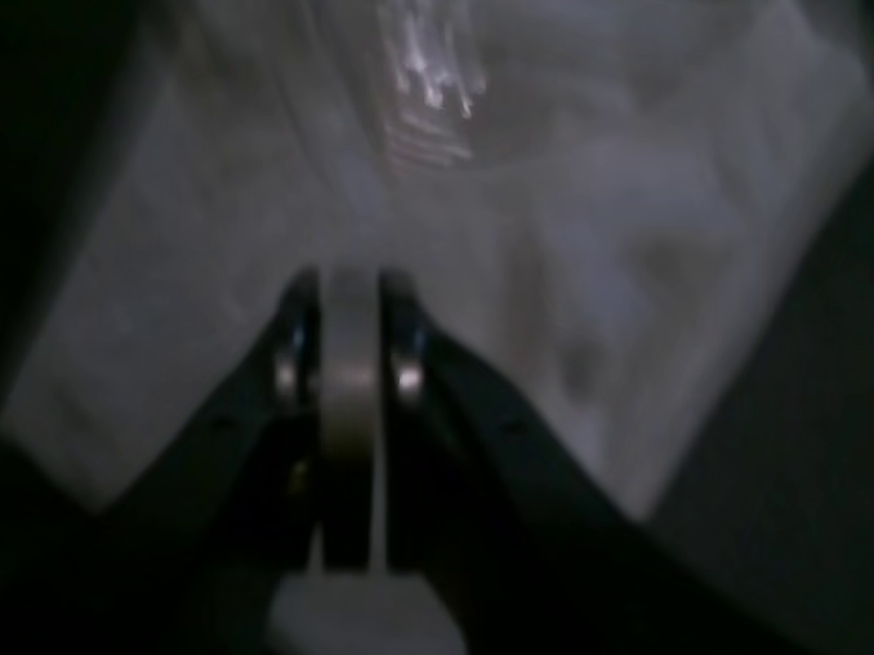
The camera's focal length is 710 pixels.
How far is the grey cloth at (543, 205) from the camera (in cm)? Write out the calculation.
Real span: about 23.7 cm
Edge pixels: (95, 196), (830, 212)
Span in pixels = sqrt((830 - 95)^2 + (212 - 196)^2) = 735 px
Depth = focal length * real span / span in pixels = 710 * 23.7 / 735 = 22.9 cm
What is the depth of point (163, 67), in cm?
25.3
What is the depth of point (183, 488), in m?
0.070
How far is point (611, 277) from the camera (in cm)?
20.4
